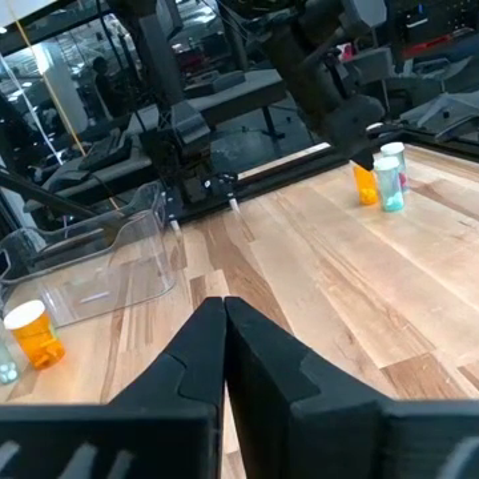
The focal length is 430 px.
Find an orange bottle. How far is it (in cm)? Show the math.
Location: (28, 319)
Edge pixels: (20, 306), (49, 365)
Apparent span = sqrt((49 - 20)^2 + (365 - 306)^2) = 66 px
Actual span ≈ 7.3 cm
Depth = focal length * actual span / apparent span = 430 * 7.3 / 66 = 47.6 cm
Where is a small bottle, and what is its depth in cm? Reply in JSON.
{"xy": [393, 151], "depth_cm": 54.5}
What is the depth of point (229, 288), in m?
0.50
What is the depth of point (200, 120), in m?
0.70
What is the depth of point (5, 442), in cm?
3.5
